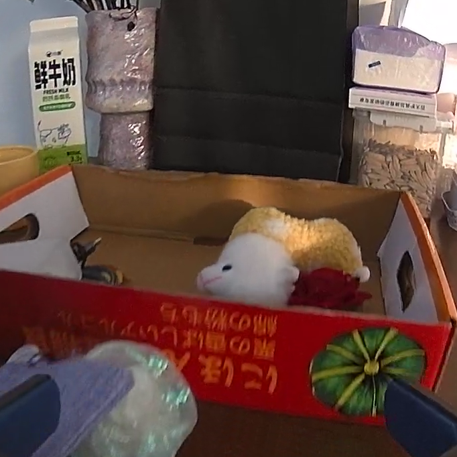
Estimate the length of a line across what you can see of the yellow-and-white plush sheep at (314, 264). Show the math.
Physical size ≈ 11.3 cm
Edge pixels: (223, 248), (369, 275)
Apparent size = √((369 - 223)² + (275 - 248)²) = 148 px
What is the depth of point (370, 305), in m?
0.378
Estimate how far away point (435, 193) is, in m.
0.561
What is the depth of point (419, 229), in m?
0.339
